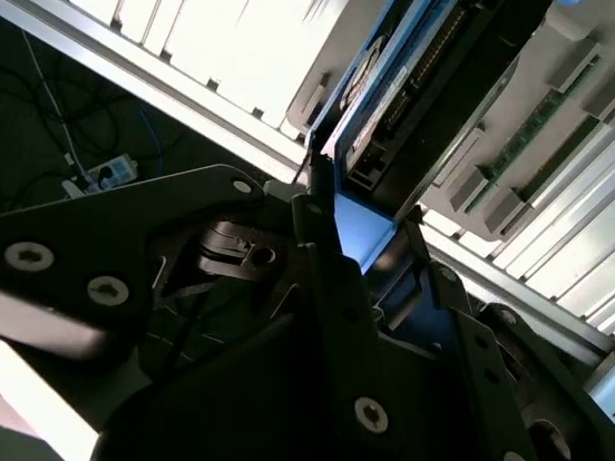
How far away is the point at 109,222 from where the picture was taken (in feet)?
0.262

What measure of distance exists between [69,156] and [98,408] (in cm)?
141.4

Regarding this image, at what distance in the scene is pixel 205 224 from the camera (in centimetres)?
9.7

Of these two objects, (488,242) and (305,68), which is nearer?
(305,68)

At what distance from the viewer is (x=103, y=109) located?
1214mm

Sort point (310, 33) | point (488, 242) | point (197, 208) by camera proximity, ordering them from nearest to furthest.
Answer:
point (197, 208) < point (310, 33) < point (488, 242)

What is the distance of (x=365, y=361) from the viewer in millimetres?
72

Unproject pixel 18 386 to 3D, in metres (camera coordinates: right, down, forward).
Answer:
(-0.043, 0.023, 0.066)

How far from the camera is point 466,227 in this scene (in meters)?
0.370

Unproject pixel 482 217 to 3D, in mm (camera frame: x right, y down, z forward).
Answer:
(146, -11, 361)

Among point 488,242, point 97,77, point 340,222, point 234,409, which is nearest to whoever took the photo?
point 234,409

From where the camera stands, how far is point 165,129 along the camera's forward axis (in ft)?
4.021

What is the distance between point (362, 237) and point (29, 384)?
9.1 centimetres

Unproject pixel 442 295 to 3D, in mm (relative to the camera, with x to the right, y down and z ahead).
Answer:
(34, 17, 111)

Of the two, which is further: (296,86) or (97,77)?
(97,77)

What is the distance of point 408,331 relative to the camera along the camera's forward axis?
0.382ft

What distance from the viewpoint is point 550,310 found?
412 millimetres

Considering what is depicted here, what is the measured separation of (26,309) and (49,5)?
1.141 feet

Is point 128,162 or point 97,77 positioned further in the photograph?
point 128,162

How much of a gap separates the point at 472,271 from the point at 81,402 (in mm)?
387

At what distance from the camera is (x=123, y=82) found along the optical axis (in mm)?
347

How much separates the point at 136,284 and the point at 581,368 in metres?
0.504

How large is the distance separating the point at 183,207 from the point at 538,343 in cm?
9.3
